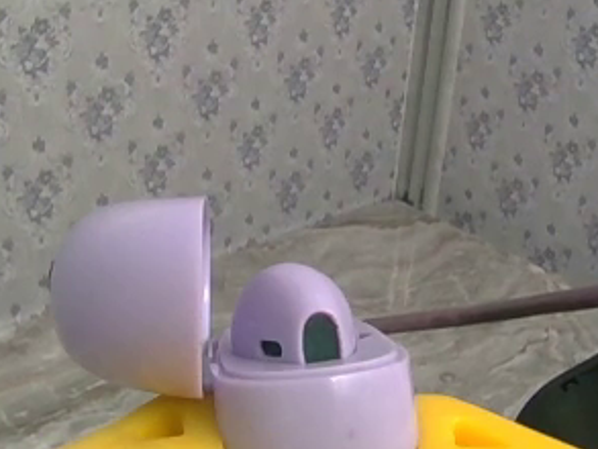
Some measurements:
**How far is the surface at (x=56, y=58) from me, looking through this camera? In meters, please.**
0.646m

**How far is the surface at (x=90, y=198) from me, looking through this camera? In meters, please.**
0.720m

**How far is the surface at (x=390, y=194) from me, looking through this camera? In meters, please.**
1.024m

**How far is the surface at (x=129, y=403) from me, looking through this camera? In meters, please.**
0.609m

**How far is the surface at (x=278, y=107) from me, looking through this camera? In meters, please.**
0.833m

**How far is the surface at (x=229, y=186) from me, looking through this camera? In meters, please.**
0.829m

